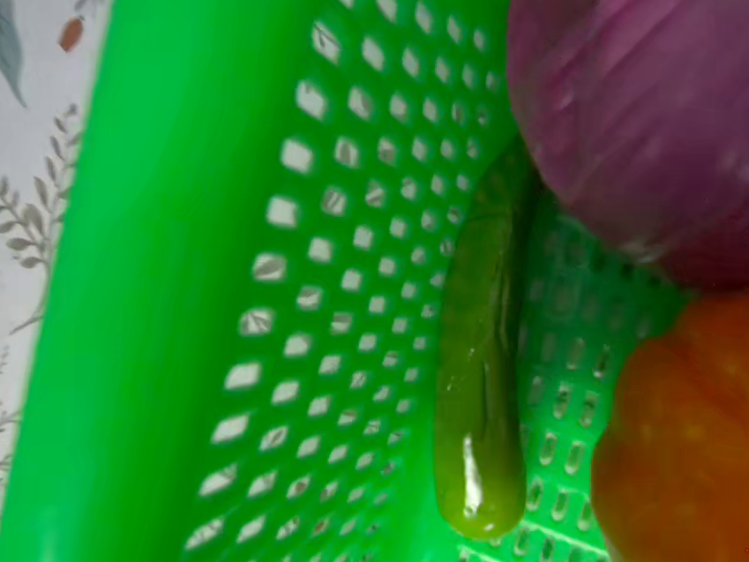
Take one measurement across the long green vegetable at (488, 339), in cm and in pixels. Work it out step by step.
True span: about 1.8 cm
Endpoints: (440, 336), (517, 341)
Span in the image = sqrt((517 - 440)^2 + (341 - 336)^2) = 77 px
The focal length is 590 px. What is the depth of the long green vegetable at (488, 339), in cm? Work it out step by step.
Distance = focal length * true span / span in the image = 590 * 1.8 / 77 = 13.8 cm
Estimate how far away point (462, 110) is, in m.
0.12
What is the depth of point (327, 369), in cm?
10.8
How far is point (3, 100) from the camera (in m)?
0.18
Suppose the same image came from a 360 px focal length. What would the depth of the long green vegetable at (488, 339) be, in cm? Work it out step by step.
Distance = focal length * true span / span in the image = 360 * 1.8 / 77 = 8.4 cm
